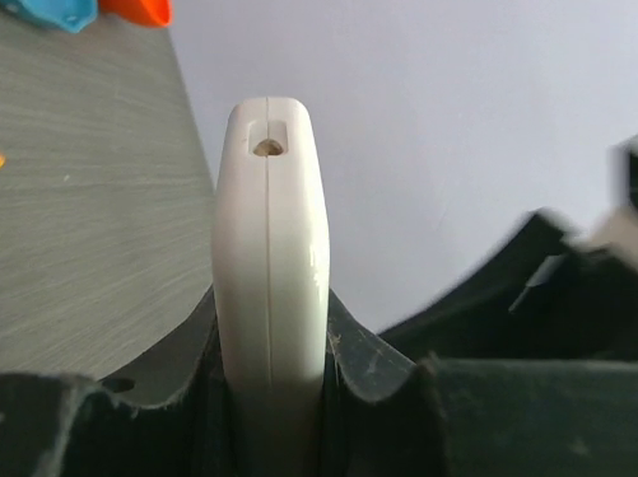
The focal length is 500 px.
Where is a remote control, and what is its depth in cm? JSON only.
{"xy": [271, 213], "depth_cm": 7.3}
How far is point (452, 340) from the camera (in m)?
0.231
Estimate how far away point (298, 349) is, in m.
0.079
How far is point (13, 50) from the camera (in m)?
0.352
